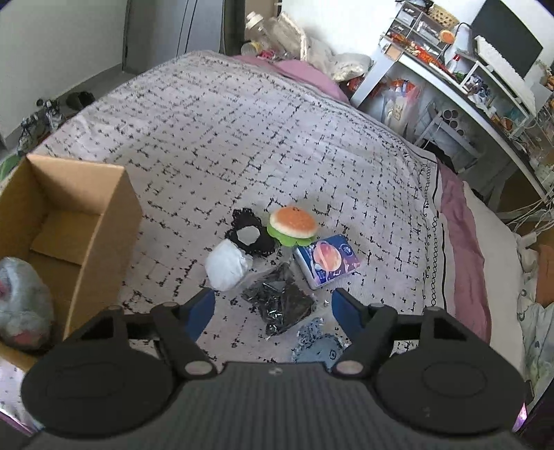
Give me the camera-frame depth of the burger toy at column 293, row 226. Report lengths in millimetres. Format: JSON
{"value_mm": 291}
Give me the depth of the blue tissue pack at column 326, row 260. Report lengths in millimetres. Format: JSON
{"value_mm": 288}
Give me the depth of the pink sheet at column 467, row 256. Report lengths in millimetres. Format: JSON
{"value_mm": 412}
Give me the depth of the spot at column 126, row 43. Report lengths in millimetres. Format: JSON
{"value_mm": 1046}
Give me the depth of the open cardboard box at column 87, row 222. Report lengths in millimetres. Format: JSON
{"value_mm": 247}
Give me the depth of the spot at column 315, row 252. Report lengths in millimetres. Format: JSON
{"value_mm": 290}
